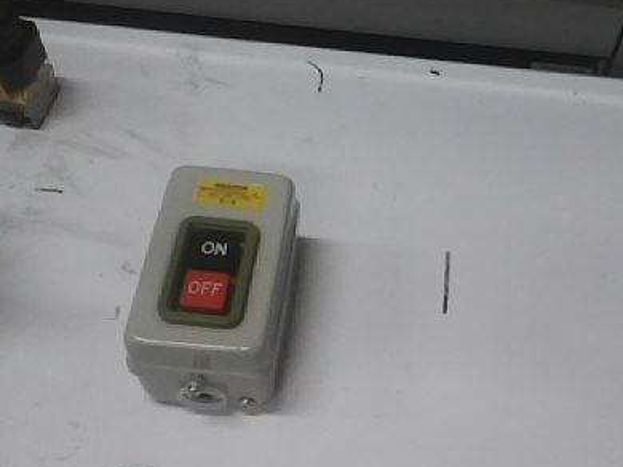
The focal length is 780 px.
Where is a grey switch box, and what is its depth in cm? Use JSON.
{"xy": [206, 327], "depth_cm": 30.8}
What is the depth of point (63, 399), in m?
0.342
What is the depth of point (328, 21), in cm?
47.9
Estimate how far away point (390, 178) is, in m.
0.428
